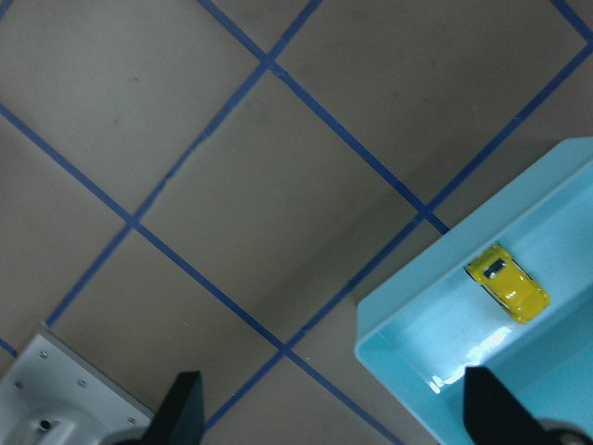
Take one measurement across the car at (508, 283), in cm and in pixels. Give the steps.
Actual span ≈ 4.1 cm
Opposite edges: (494, 297), (522, 270)
Apparent span = √((522 - 494)² + (297 - 270)²) = 39 px
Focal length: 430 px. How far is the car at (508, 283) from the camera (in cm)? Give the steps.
Depth = focal length × actual span / apparent span = 430 × 4.1 / 39 = 45.2 cm
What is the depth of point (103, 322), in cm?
53.8
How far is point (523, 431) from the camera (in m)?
0.110
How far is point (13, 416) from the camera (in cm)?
56.3
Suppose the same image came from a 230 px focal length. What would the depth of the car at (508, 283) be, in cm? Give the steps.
Depth = focal length × actual span / apparent span = 230 × 4.1 / 39 = 24.2 cm
